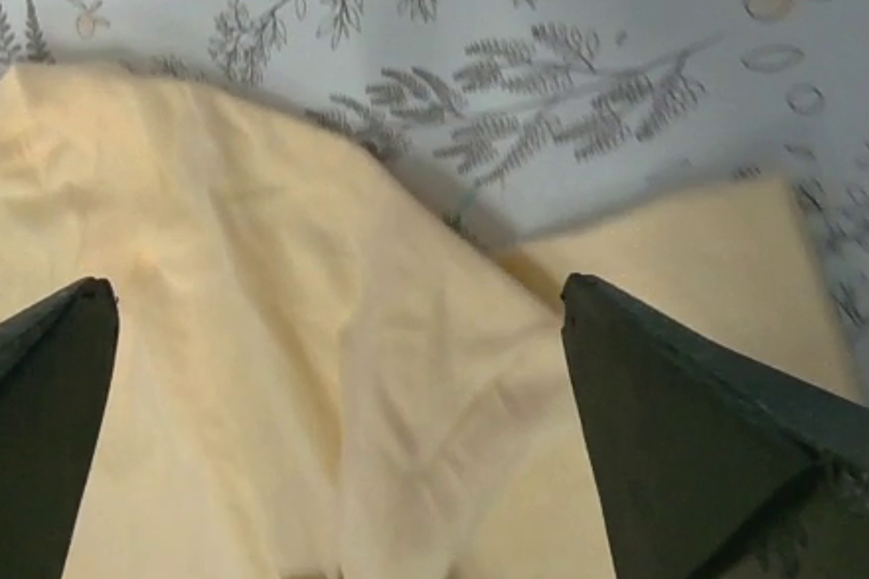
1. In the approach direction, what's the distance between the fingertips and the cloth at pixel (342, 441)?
About 3.0 centimeters.
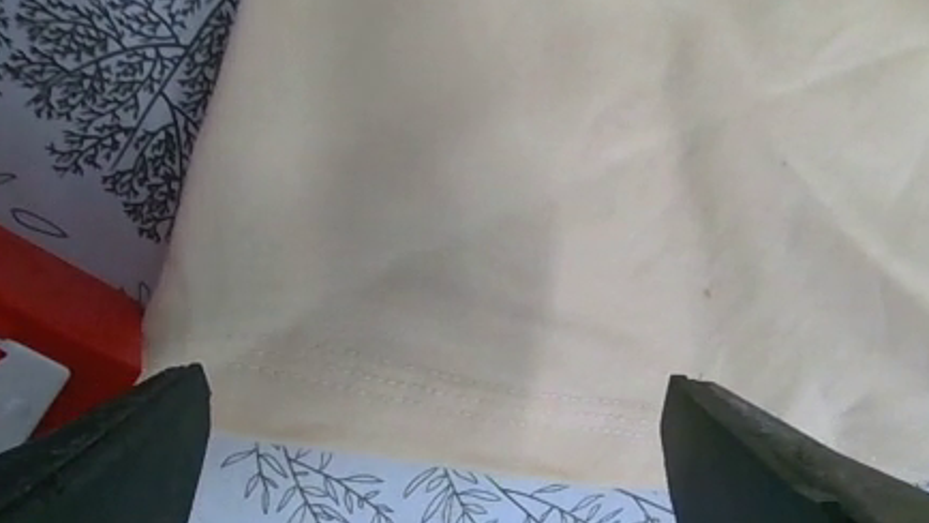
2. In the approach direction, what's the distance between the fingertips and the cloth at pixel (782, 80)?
About 7.3 centimeters.
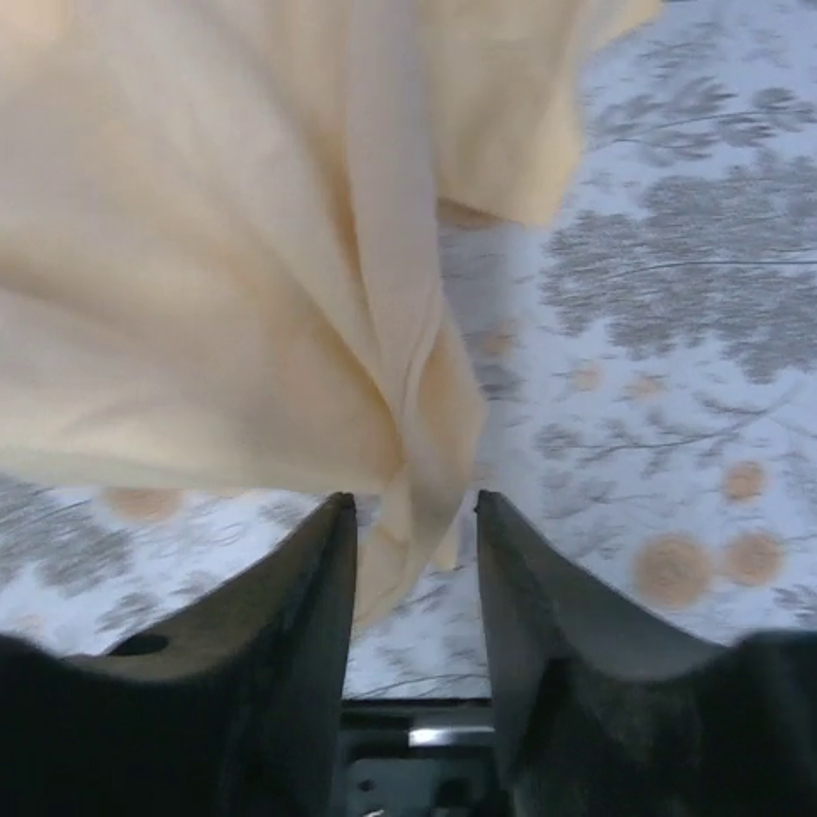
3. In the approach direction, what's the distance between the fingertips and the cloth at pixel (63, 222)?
About 18.9 centimeters.
